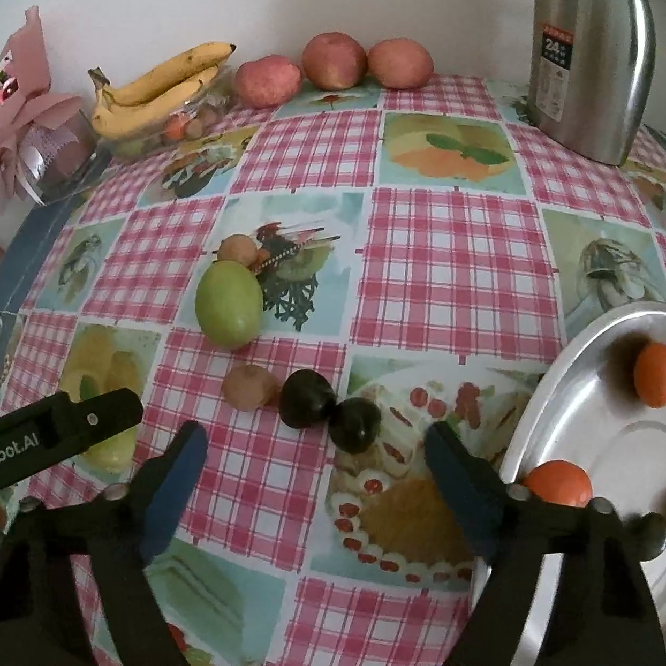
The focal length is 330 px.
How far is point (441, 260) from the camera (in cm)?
18.1
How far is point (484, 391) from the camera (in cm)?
14.8
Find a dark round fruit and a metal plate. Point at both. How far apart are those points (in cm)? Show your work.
Dark round fruit: pixel (307, 399), depth ≈ 14.7 cm
Metal plate: pixel (592, 389), depth ≈ 12.5 cm
Offset in the image plane ≈ 15.1 cm
Depth offset = 14.7 - 12.5 = 2.2 cm
Total distance = sqrt(offset in the image plane^2 + depth offset^2) = sqrt(15.1^2 + 2.2^2) = 15.3 cm
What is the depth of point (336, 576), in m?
0.13
